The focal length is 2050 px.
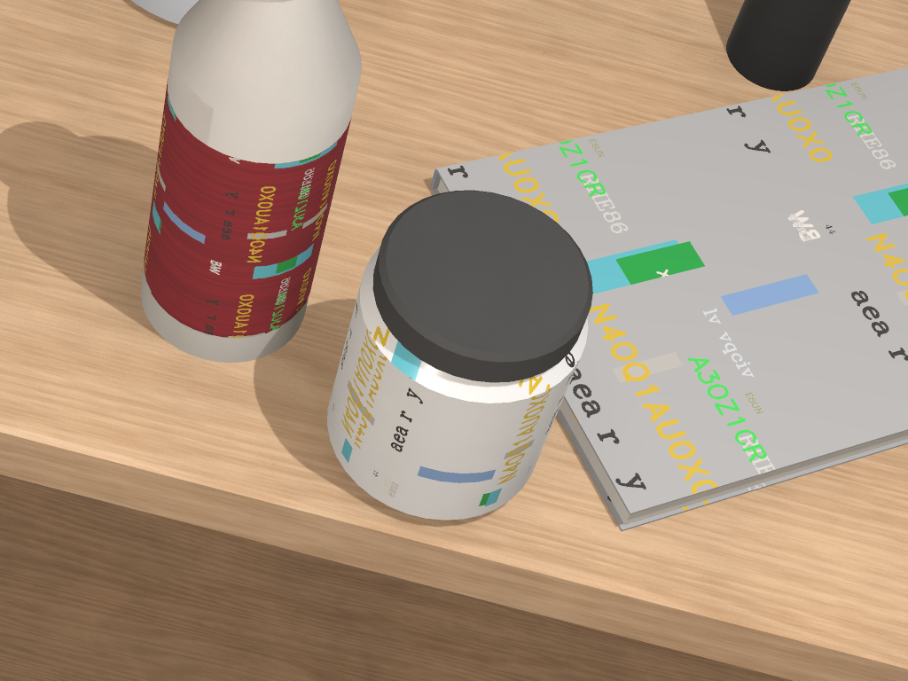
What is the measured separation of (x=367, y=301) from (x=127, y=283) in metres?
0.124

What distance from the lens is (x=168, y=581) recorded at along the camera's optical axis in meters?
1.387

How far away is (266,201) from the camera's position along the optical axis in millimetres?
664

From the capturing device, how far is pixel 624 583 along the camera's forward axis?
0.710m

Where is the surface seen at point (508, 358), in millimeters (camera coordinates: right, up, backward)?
(17, -6, -637)

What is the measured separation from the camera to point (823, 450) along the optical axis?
0.748m

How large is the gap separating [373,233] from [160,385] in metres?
0.111

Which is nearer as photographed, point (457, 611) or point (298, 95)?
point (298, 95)

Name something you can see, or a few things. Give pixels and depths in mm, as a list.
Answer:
- jar (458, 354): 635 mm

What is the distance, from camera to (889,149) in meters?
0.851

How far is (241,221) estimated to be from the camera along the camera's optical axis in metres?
0.671

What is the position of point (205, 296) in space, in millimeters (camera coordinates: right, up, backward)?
(-85, 15, -704)

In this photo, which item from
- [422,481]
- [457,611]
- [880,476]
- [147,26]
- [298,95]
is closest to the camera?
[298,95]

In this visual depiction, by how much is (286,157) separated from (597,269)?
0.171 m

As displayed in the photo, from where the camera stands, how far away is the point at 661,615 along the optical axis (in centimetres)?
71.5

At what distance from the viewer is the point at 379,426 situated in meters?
0.676

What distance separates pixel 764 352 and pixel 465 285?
0.167 metres

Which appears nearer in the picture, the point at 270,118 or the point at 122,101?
the point at 270,118
